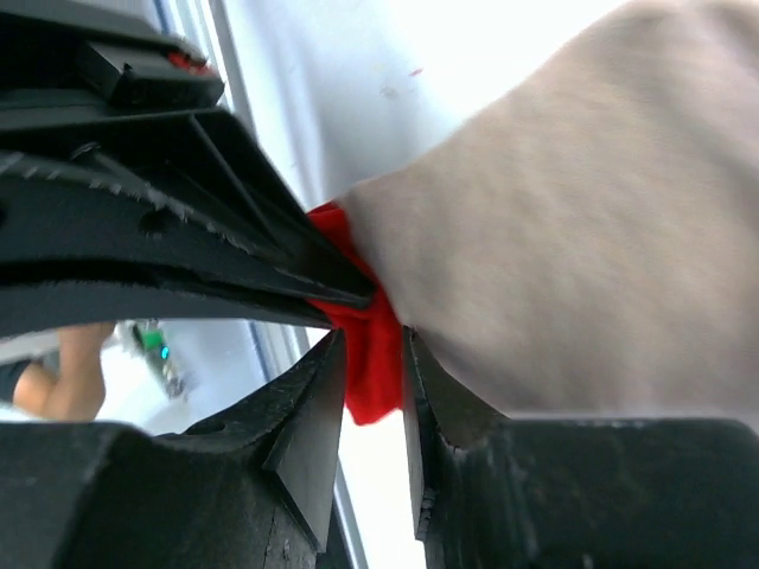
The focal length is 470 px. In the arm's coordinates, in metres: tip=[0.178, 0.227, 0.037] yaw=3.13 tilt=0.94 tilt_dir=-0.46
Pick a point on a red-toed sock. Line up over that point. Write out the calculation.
Red-toed sock: pixel (372, 331)
Spot straight below the gripper: (412, 321)
Offset right in the picture ≈ -0.012 m
Offset up in the picture ≈ -0.006 m
Picture right, in the arm's axes = (cos(yaw), sin(yaw)) = (cos(3.13), sin(3.13)) = (-1.000, 0.012)
Picture up, in the arm's axes = (-sin(yaw), cos(yaw)) = (-0.012, -1.000)
Move = offset right × picture right + offset up × picture up = -0.012 × (-1.000, 0.012) + (-0.006) × (-0.012, -1.000) = (0.012, 0.006) m
New position = tip + move = (0.178, 0.227) + (0.012, 0.006) = (0.190, 0.233) m
Distance to move = √(0.012² + 0.006²) = 0.013 m
Already lined up (within 0.02 m)? 0.013 < 0.02, so yes
